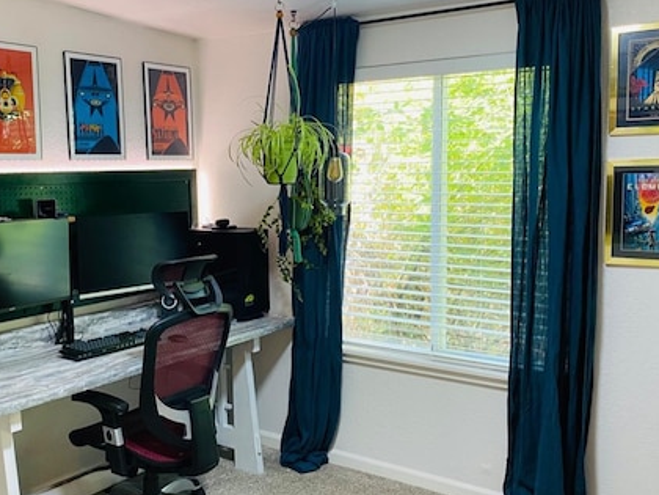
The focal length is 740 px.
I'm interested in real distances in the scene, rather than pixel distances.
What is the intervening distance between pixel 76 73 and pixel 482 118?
1.89 meters

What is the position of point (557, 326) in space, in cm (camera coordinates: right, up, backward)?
(94, -32, -315)

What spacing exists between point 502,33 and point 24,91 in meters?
2.11

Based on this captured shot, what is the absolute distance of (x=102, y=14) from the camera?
3.53 m

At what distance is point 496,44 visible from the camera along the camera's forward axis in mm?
3316

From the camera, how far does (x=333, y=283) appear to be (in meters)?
3.73

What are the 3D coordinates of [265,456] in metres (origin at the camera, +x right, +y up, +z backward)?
(-0.35, -1.13, -3.99)

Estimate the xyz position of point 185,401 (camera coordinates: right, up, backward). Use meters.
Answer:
(-0.57, -0.61, -2.91)

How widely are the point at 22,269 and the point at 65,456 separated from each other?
108cm

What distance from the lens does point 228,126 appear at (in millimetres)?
4098

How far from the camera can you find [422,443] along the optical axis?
144 inches

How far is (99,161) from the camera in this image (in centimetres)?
357

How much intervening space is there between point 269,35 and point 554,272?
6.25 ft

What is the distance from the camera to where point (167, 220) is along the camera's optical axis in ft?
12.0

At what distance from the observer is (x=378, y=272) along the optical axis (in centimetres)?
376

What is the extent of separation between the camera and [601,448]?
3.21m

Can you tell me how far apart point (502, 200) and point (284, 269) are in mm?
1110

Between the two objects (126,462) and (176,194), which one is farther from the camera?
(176,194)

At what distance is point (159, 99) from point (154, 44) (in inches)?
11.3

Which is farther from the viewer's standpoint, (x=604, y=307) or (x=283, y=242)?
(x=283, y=242)

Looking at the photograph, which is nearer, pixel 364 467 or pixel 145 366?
pixel 145 366
